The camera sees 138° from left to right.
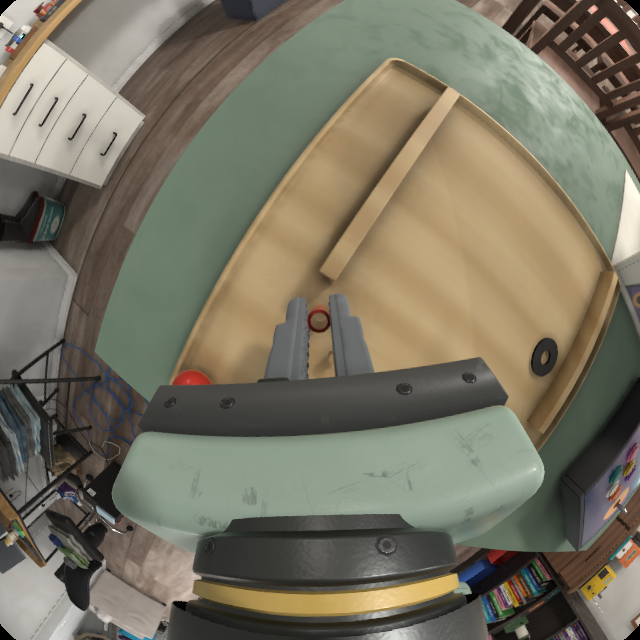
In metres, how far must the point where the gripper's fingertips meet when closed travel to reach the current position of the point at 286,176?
0.098

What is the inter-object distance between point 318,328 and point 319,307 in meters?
0.014

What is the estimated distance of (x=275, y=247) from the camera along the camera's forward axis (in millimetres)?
182

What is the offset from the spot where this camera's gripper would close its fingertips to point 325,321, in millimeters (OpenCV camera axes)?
(4, 7, 7)

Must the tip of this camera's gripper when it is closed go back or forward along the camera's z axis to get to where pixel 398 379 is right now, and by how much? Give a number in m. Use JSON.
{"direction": "back", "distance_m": 0.091}

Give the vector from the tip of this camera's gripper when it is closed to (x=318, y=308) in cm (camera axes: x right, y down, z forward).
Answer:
(0.0, -0.1, -0.8)

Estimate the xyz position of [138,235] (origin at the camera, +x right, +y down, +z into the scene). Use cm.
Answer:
(-15.9, -7.4, 18.7)

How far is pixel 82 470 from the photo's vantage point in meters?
1.215

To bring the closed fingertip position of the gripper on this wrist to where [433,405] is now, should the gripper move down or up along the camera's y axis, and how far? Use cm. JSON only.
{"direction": "down", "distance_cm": 2.8}

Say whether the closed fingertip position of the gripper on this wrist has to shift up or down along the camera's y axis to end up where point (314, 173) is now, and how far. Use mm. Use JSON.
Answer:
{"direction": "up", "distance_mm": 101}

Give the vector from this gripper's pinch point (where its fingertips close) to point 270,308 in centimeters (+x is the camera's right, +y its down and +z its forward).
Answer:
(-3.5, -0.2, 2.5)

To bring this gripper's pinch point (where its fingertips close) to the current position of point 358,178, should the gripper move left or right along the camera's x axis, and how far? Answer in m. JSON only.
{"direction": "right", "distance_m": 0.029}

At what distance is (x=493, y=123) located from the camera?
15.5 centimetres

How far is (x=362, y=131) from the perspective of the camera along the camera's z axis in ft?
0.549

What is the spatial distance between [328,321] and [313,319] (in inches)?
0.94

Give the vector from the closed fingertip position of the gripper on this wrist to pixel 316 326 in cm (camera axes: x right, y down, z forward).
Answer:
(-0.1, 1.0, -0.4)

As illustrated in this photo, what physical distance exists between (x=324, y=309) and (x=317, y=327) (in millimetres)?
11

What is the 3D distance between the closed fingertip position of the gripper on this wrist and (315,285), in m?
0.029

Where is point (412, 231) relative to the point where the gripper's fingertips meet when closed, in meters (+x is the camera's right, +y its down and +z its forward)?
(0.068, -0.058, 0.014)

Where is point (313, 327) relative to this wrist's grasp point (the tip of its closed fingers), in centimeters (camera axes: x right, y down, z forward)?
(-0.3, 1.0, -1.2)
